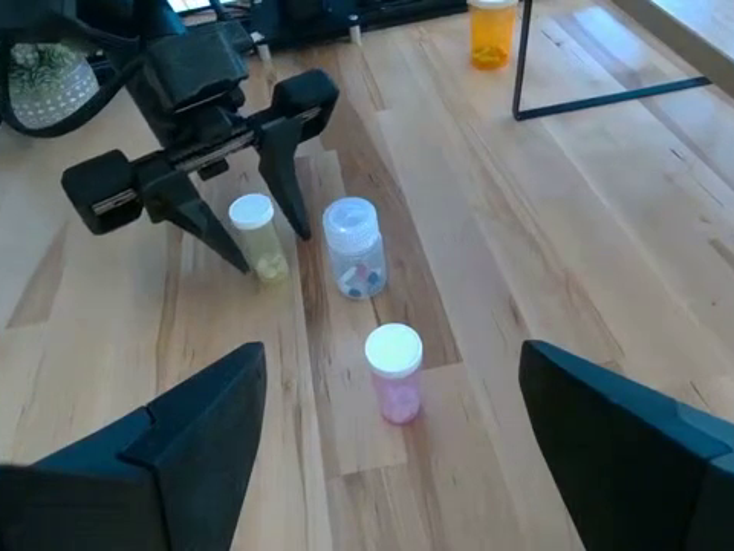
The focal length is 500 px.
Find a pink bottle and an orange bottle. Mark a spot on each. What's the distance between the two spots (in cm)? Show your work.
Pink bottle: at (393, 345), depth ≈ 22.9 cm
Orange bottle: at (488, 55), depth ≈ 48.9 cm
Offset across the image ≈ 27.8 cm
Depth offset = 48.9 - 22.9 = 26.0 cm
Straight-line distance = √(offset across the image² + depth offset²) = √(27.8² + 26.0²) = 38.1 cm
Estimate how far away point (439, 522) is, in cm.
23.3
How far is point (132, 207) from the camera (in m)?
0.307
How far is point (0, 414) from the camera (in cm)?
30.3
